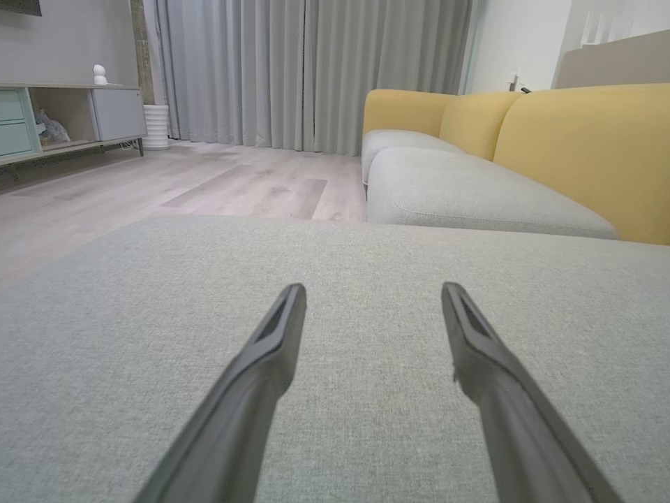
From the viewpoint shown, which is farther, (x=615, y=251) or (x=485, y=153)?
(x=485, y=153)

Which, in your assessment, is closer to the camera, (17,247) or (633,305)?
(633,305)

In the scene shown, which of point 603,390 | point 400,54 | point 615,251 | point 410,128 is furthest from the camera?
point 400,54

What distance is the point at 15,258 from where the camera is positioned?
116.1 centimetres

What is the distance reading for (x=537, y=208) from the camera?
74.0 cm

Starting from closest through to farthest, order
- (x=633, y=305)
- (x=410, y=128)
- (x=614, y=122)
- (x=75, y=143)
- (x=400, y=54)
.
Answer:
(x=633, y=305) < (x=614, y=122) < (x=75, y=143) < (x=410, y=128) < (x=400, y=54)

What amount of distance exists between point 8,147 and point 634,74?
2.720 m

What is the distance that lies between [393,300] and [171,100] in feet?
13.580

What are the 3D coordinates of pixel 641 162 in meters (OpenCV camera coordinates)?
(0.721, -0.214, 0.722)

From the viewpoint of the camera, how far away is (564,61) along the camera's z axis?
5.222ft

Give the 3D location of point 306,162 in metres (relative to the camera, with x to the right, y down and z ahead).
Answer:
(-0.244, -0.791, 3.102)

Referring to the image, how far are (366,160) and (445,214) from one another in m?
1.552

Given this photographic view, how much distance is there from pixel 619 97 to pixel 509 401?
1.171 meters

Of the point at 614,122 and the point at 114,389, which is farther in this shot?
the point at 614,122

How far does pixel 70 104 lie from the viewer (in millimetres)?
2283

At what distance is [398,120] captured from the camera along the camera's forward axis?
287.0 centimetres

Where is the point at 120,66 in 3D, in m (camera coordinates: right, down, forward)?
(-1.723, -1.495, 2.912)

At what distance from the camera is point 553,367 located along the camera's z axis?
220mm

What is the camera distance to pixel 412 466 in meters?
0.166

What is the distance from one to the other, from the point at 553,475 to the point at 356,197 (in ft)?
6.907

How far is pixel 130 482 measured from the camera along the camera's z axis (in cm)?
16.1

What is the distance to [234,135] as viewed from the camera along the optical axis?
378.7 centimetres

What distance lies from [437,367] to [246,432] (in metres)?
0.185
